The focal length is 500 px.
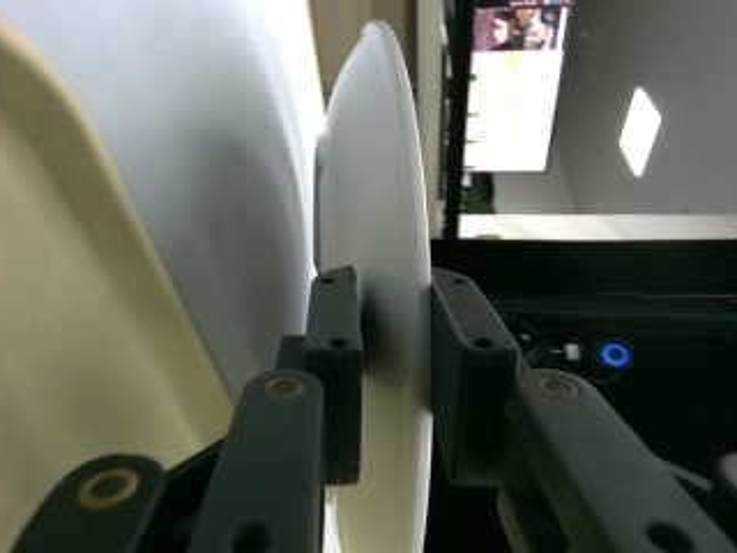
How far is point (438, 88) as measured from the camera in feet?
4.277

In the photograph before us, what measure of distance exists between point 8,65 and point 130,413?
81 mm

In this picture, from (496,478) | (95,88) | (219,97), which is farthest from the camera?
(219,97)

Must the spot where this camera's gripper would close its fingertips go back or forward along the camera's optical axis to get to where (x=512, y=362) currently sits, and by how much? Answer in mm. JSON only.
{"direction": "back", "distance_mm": 36}

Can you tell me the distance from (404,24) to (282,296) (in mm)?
1217

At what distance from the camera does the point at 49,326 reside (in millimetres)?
92

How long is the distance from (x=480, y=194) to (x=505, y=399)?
2405 mm

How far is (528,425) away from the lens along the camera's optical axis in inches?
2.55

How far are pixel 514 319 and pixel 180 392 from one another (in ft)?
4.280

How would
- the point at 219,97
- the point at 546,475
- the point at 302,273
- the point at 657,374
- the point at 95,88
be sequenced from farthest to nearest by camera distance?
1. the point at 657,374
2. the point at 302,273
3. the point at 219,97
4. the point at 95,88
5. the point at 546,475

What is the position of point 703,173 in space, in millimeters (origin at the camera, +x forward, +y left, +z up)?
(2389, -1564, 480)

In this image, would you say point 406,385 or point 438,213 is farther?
point 438,213

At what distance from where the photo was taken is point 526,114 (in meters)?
1.595

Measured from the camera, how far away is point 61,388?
0.096 metres

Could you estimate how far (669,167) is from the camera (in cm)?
261.4

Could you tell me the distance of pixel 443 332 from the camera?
0.088 metres

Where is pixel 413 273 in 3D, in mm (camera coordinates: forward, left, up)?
(101, -9, 1)

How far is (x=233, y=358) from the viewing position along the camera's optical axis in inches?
7.45

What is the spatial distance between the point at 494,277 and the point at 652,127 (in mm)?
1939

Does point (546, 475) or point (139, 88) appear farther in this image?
point (139, 88)

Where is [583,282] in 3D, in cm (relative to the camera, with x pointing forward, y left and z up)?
(140.8, -59.5, -1.6)

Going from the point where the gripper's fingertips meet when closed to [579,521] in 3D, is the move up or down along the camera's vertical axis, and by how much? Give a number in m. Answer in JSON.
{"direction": "down", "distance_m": 0.018}

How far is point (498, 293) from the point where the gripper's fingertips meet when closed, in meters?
1.349

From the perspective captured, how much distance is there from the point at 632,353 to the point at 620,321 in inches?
3.45

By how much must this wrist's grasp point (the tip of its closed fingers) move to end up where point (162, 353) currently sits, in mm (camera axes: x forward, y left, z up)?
(12, 58, -12)

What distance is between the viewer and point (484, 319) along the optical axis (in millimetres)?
87

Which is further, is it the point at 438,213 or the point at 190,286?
the point at 438,213
